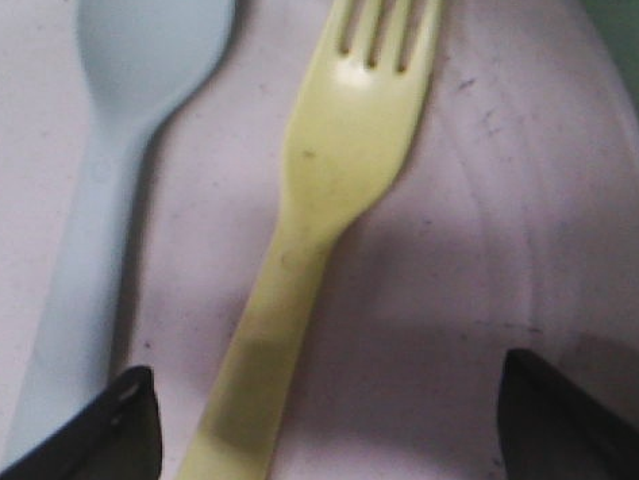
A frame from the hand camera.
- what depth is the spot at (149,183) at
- 138 mm.
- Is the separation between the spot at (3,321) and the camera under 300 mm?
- Yes.
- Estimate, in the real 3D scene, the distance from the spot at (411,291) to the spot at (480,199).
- 23 mm.
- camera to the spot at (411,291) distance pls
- 137 mm.
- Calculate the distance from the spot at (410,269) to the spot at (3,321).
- 90 mm.
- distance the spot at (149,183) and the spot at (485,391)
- 81 mm.
